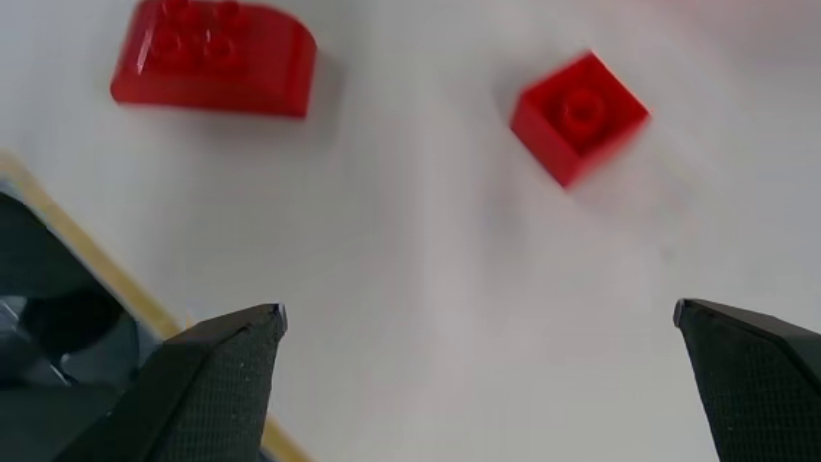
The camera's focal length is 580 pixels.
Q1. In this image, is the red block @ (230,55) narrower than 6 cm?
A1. yep

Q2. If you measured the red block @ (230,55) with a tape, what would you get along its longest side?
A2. I'd say 6.0 cm.

